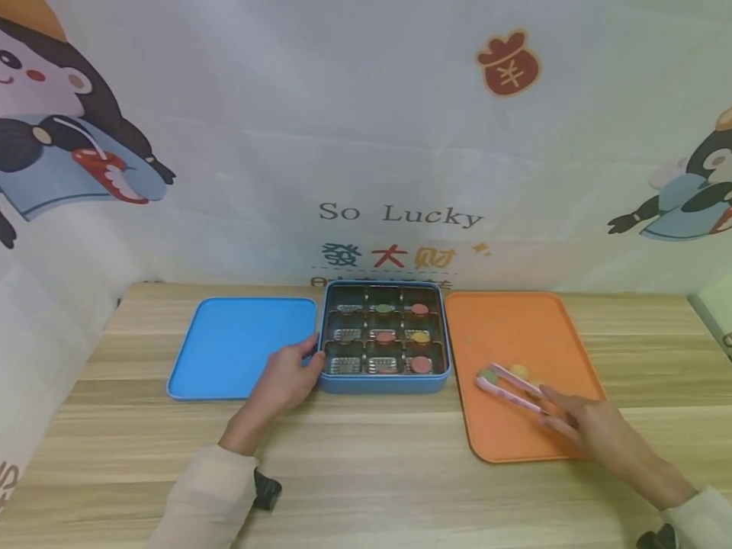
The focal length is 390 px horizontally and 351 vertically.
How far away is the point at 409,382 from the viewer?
53.5 centimetres

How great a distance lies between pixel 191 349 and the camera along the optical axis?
594 mm

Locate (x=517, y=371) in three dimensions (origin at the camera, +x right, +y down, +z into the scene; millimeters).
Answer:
(228, 163, 573)

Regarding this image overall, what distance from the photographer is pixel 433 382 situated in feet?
1.770

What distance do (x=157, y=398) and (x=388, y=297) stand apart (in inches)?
13.78

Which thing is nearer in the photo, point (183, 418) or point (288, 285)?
point (183, 418)

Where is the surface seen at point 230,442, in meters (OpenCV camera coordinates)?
(-0.136, 0.189, 0.419)

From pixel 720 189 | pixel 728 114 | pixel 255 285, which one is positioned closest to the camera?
pixel 728 114

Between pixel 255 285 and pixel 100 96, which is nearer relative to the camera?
pixel 100 96

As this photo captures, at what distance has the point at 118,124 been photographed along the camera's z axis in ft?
1.475

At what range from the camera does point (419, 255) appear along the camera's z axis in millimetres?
599

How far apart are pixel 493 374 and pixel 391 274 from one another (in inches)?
9.27

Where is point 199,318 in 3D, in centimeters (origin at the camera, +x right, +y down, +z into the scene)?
(-25.1, 7.5, 63.3)

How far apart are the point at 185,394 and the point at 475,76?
21.45 inches

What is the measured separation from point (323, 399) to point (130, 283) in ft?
1.266

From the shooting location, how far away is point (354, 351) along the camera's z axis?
1.921 ft

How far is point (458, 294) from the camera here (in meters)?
0.690

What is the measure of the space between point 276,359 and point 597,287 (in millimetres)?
577

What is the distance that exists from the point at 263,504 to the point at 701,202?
688 millimetres

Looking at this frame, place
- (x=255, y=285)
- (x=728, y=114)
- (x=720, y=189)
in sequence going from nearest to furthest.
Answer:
(x=728, y=114), (x=720, y=189), (x=255, y=285)

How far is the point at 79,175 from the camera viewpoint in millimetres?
526

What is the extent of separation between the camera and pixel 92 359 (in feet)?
1.952
